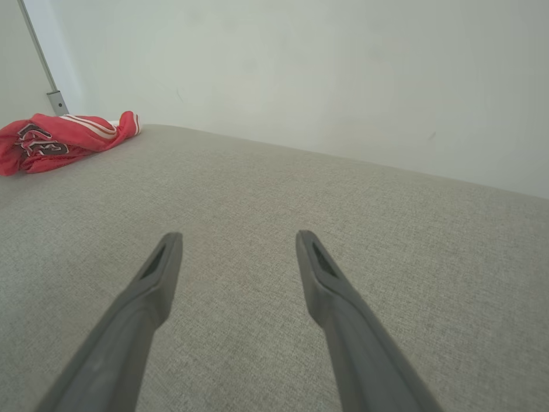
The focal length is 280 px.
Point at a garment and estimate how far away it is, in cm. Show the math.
Location: (40, 144)
Edges: (51, 116), (59, 166)
Apparent size = sqrt((59 - 51)^2 + (166 - 116)^2) = 51 px
Physical size: about 6.8 cm
Depth = focal length * physical size / apparent size = 280 * 6.8 / 51 = 37.3 cm
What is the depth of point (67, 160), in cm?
41.5
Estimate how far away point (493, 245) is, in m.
0.202
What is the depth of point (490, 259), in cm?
19.2
